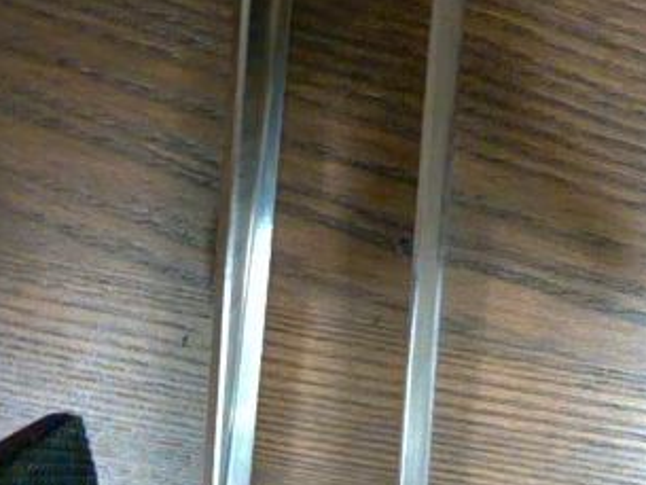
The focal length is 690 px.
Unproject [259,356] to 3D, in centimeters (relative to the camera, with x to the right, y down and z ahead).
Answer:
(-1.0, 2.0, 12.3)

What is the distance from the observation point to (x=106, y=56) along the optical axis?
108 mm

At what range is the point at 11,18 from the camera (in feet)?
0.36

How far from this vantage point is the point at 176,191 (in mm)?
115

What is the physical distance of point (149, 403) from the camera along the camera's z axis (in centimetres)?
13.1

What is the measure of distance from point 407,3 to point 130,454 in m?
0.10

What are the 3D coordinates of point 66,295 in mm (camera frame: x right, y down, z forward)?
(-43, 9, 125)

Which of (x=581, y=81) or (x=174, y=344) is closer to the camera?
(x=581, y=81)

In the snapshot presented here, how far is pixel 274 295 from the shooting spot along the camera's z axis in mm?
119

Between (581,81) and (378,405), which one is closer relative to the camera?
(581,81)

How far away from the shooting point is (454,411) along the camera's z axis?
122 mm

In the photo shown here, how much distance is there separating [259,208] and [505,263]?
4.1 centimetres

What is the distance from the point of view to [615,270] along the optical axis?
0.11 meters

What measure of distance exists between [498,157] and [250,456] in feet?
0.23

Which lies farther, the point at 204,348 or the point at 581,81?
the point at 204,348

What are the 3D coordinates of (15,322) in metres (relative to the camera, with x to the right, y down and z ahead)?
(-0.053, 0.014, 0.129)

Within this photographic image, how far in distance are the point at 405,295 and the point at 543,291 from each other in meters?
0.02

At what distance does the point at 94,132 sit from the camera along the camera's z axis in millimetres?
113

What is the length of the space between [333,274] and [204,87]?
0.04 metres

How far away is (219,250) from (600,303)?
6.4cm

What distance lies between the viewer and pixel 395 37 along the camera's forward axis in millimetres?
100
